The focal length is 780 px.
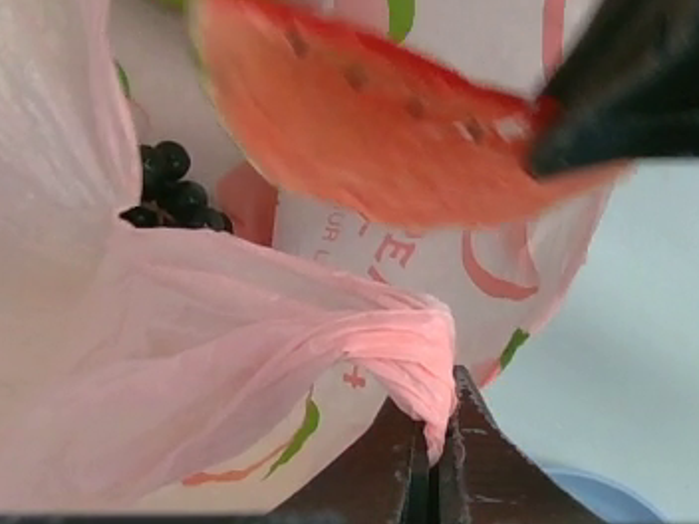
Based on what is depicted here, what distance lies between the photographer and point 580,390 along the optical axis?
0.412 m

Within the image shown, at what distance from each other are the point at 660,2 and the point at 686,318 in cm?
30.5

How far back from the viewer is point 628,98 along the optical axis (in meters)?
0.195

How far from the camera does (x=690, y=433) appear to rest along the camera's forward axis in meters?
0.418

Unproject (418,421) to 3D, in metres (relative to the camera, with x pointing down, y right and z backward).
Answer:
(0.023, 0.010, -0.112)

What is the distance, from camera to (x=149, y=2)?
413 mm

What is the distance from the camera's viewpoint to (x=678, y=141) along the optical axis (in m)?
0.200

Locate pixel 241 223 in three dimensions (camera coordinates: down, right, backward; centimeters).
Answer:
(-1.9, -5.2, -38.9)

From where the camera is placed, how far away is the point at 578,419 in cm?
40.7

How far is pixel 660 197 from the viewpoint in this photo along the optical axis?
45.4 centimetres

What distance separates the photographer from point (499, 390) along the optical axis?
400 millimetres

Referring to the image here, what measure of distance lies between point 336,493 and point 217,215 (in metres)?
0.304

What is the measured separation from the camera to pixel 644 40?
0.183 meters

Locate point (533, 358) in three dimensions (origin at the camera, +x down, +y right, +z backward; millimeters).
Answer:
(52, 101, -410)

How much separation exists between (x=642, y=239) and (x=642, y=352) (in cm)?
6.9
